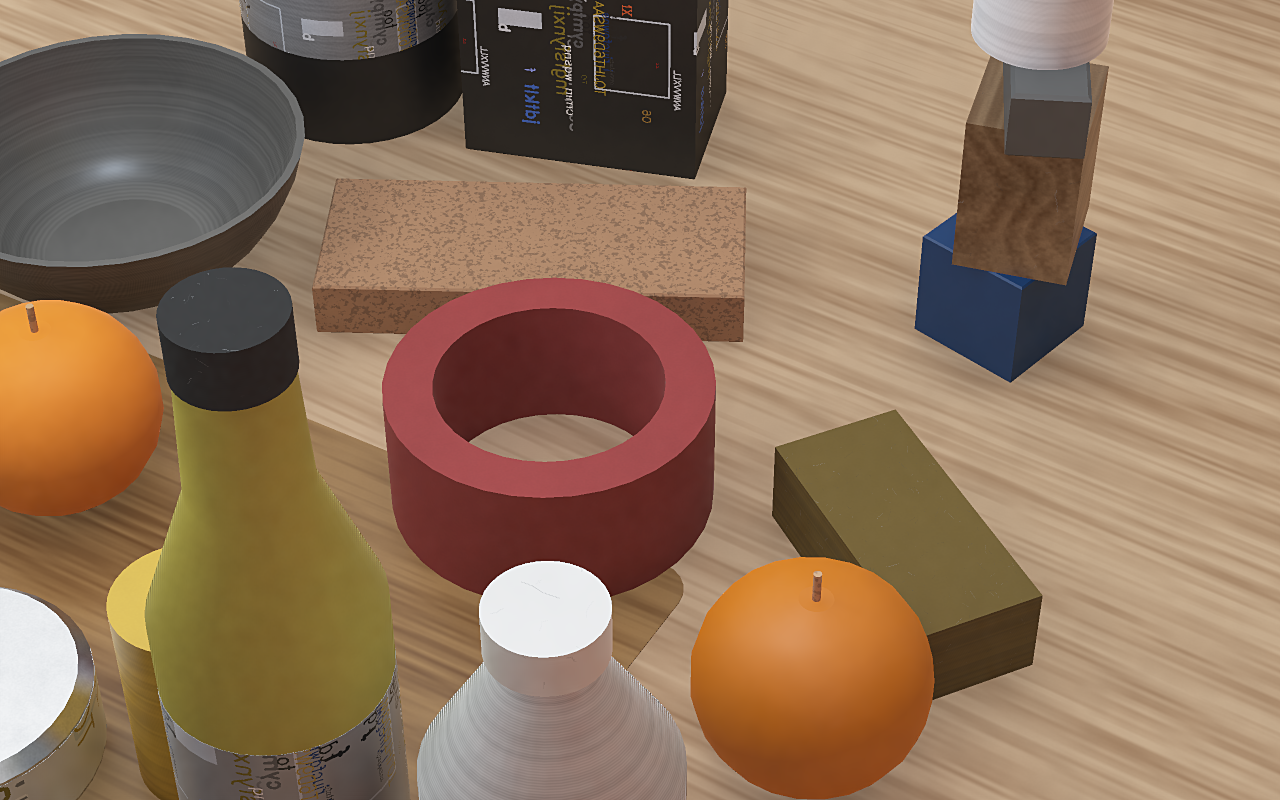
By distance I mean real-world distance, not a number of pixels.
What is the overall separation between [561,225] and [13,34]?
287 mm

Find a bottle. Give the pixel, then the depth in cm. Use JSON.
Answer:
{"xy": [264, 573], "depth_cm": 58.3}

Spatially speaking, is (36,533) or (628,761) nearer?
(628,761)

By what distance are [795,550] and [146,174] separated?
0.313 meters

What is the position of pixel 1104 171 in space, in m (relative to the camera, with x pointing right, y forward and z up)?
(0.182, 0.981, 0.090)

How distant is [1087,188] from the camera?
868 mm

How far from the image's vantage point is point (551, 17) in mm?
943

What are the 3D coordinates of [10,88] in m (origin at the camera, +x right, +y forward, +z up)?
(-0.239, 0.952, 0.118)

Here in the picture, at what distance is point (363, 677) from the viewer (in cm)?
61.0

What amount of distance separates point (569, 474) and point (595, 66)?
228 millimetres

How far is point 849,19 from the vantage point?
1063mm

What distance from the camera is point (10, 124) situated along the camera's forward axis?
37.55 inches

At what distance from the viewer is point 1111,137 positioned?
99.8cm

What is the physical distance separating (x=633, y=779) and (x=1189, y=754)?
247 mm

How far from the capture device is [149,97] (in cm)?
96.9

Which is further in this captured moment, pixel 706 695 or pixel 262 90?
pixel 262 90

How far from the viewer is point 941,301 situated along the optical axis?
0.891 m

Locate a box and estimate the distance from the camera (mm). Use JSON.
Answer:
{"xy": [523, 236], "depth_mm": 916}

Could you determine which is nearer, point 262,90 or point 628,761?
point 628,761
